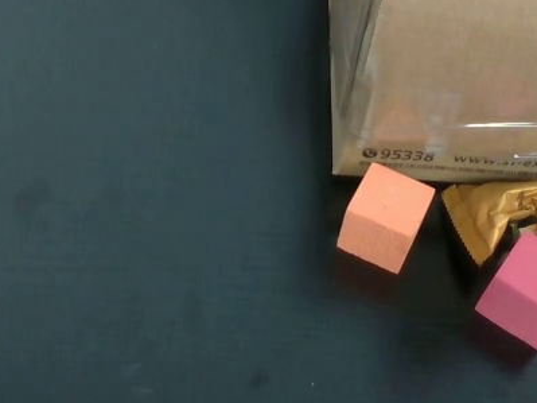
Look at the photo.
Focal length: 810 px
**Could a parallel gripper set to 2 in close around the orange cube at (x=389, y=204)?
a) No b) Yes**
b) Yes

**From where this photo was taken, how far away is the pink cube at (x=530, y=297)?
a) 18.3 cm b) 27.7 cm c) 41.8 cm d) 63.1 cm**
c) 41.8 cm

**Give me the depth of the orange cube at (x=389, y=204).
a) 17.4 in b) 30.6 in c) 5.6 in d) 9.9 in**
a) 17.4 in

